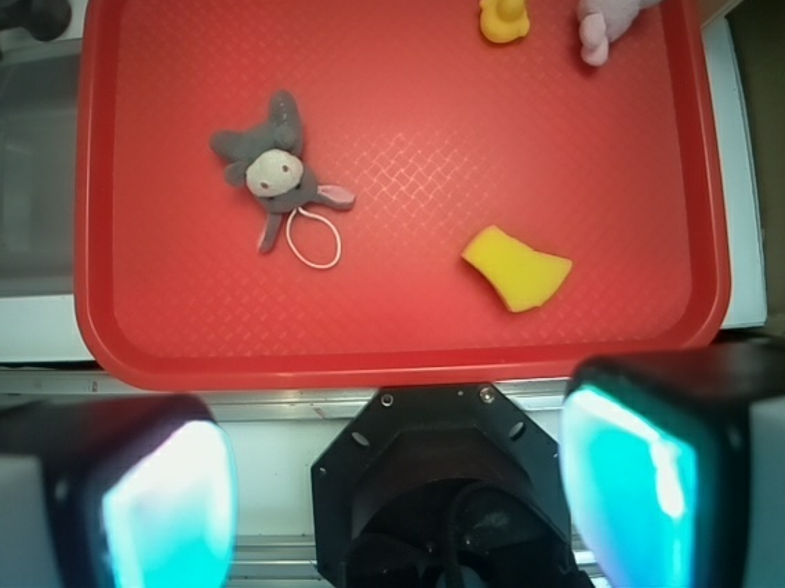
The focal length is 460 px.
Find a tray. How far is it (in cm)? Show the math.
Pixel: (384, 133)
Edge pixels: (78, 160), (716, 151)
Size in the image = sqrt((716 - 78)^2 + (160 - 151)^2) = 638 px
Real size ≈ 40.0 cm
Distance from the camera = focal length * real size / size in the image = 460 * 40.0 / 638 = 28.8 cm
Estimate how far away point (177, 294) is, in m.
0.28
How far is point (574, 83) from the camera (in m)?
0.29
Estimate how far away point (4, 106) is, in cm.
28.5
